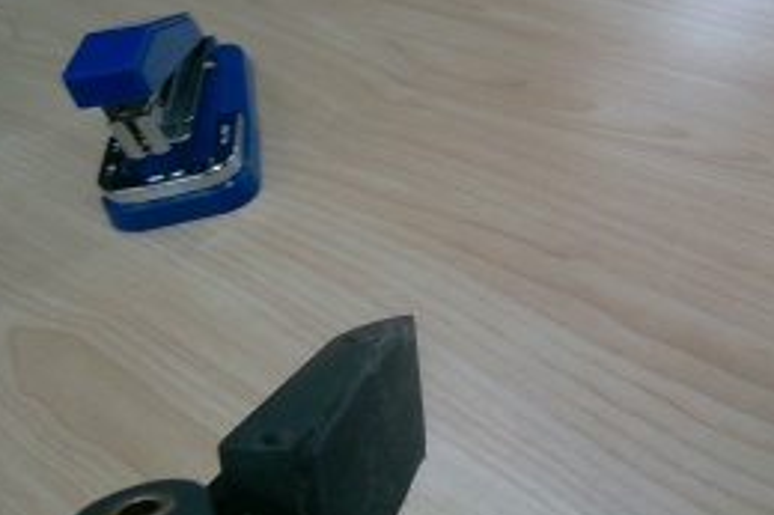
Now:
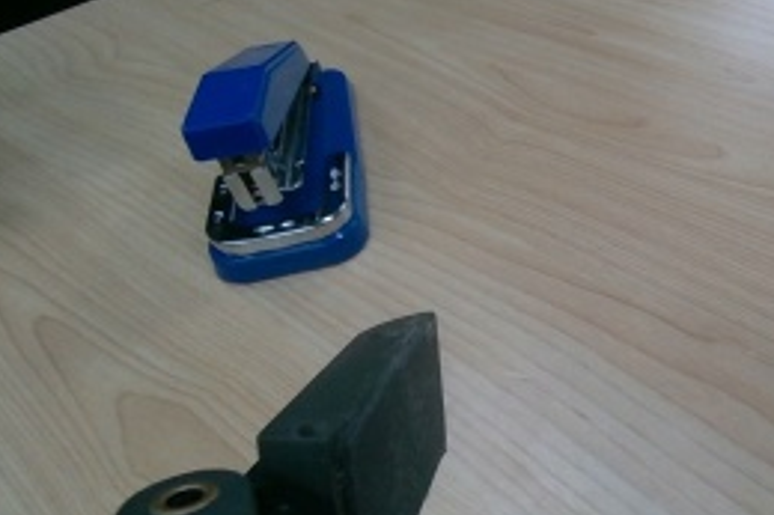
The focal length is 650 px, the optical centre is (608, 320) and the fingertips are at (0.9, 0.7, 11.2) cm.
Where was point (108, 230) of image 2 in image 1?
[3, 192]
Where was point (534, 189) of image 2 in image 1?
[420, 142]
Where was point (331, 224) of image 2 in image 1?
[220, 174]
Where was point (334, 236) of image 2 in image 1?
[224, 185]
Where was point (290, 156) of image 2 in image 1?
[179, 113]
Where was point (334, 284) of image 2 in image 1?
[227, 228]
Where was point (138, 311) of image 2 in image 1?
[32, 259]
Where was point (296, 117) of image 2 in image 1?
[187, 80]
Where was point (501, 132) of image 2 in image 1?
[391, 95]
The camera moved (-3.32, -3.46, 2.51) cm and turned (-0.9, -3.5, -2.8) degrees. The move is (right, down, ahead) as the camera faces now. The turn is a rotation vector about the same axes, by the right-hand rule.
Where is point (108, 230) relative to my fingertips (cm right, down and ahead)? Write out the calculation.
In image 1: (3, 192)
Lens distortion: small
Corrected for the turn = (3, 192) rotated by (0.9, 3.5, 2.8) degrees = (78, 161)
Disparity in y = 161 - 230 = -69 px
Pixels from centre = 161 - 320 = -159 px
Depth = (focal length × move down - pixels from centre × move ahead) / disparity = (650 × (-3.46) - (-159) × 2.51) / (-69) = (-2249 - (-399.09)) / (-69) = -1849.91 / (-69) = 26.8 cm
Right of the camera ≈ -20.9 cm
Down from the camera ≈ -3.8 cm
From the fingertips = (right, down, depth) - fingertips = (-20.9, -3.8, 26.8) - (0.9, 0.7, 11.2) = (-21.8, -4.5, 15.6) cm
Between the fingers? no
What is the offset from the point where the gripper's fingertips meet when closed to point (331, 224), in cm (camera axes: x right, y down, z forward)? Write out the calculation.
In image 1: (220, 174)
Lens distortion: small
Corrected for the turn = (220, 174) rotated by (0.9, 3.5, 2.8) degrees = (278, 151)
Disparity in y = 151 - 224 = -73 px
Pixels from centre = 151 - 320 = -169 px
Depth = (focal length × move down - pixels from centre × move ahead) / disparity = (650 × (-3.46) - (-169) × 2.51) / (-73) = (-2249 - (-424.19)) / (-73) = -1824.81 / (-73) = 25.0 cm
Right of the camera = (x - centre x) × depth / focal length = (331 - 608) × 25.0 / 650 = -10.7 cm
Down from the camera = (y - centre y) × depth / focal length = (224 - 320) × 25.0 / 650 = -3.7 cm
From the fingertips = (right, down, depth) - fingertips = (-10.7, -3.7, 25.0) - (0.9, 0.7, 11.2) = (-11.6, -4.4, 13.8) cm
Between the fingers? no
